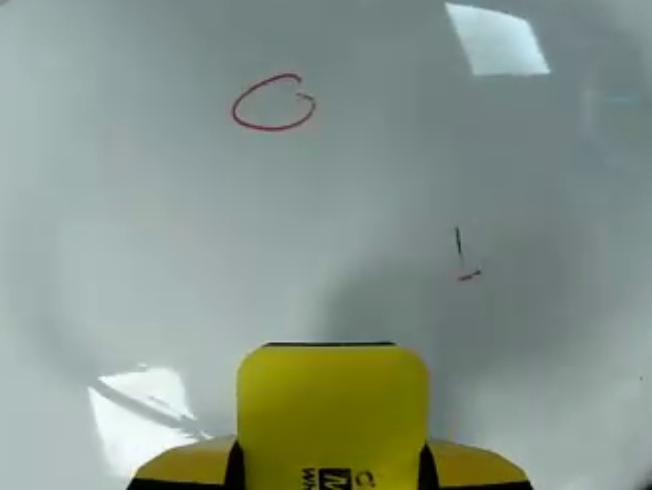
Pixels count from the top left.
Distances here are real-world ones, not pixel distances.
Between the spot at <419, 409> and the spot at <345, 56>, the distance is 7 inches.
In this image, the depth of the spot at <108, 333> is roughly 7 inches.
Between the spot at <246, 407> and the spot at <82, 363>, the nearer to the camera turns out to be the spot at <246, 407>.
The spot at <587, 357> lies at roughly 7 inches from the camera.
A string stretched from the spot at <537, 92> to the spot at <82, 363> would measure 11 inches.
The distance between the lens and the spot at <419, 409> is 4 inches.
